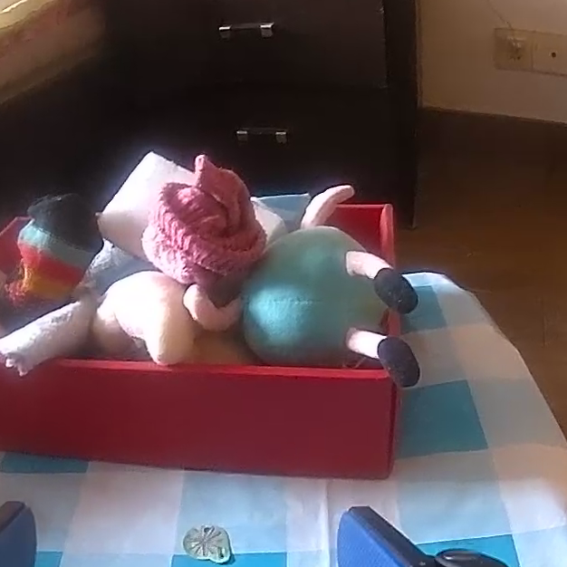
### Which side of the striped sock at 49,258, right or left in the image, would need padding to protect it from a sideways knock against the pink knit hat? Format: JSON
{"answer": "right"}

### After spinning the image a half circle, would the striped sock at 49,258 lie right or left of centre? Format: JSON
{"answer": "right"}

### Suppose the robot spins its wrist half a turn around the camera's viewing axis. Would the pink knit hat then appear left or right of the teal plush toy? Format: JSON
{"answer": "right"}

